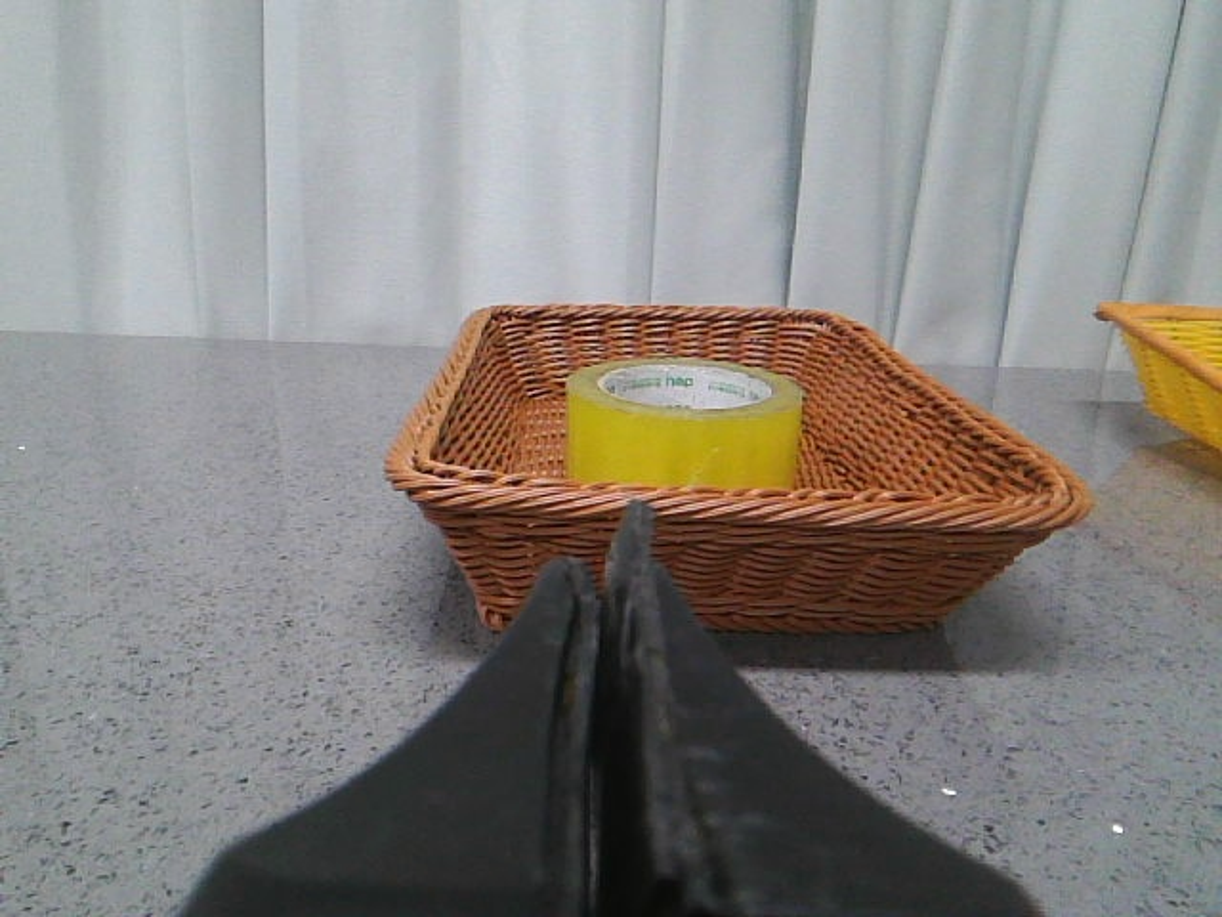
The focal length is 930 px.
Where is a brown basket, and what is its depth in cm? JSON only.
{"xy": [737, 512], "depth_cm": 29.4}
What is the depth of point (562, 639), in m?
0.095
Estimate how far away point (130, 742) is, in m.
0.275
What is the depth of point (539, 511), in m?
0.300
